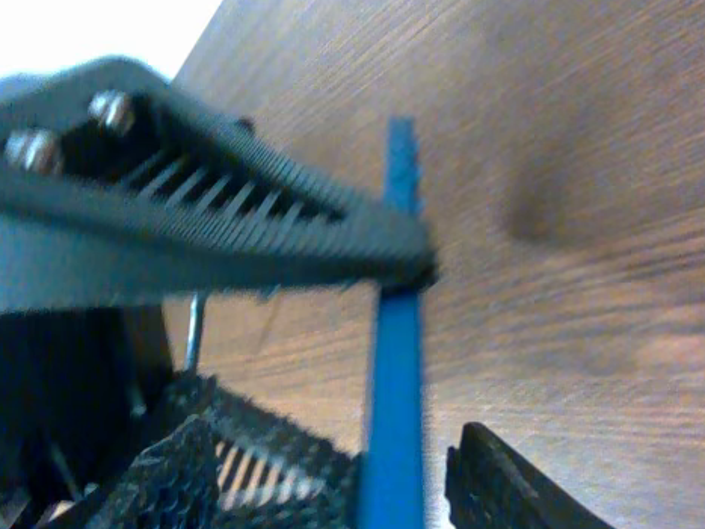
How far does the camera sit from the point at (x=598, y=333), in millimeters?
164 mm.
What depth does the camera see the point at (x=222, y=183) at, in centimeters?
9.0 cm.
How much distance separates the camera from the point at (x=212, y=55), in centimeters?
56.8 cm.
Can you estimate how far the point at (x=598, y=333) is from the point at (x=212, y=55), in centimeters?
54.4 cm.
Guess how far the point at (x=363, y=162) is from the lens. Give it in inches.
11.3 in.
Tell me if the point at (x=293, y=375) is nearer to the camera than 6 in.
No.
